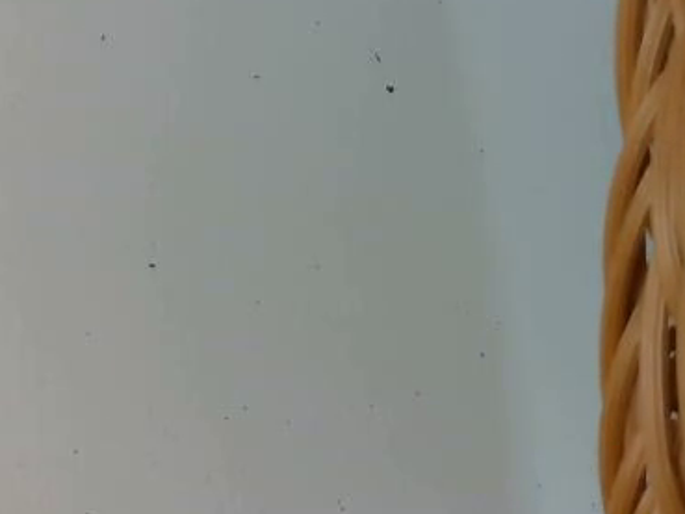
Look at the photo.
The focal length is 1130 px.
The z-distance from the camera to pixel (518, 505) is 34.7 centimeters.
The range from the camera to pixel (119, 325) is 31.4 centimeters.
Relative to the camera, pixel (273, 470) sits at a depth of 32.2 centimeters.
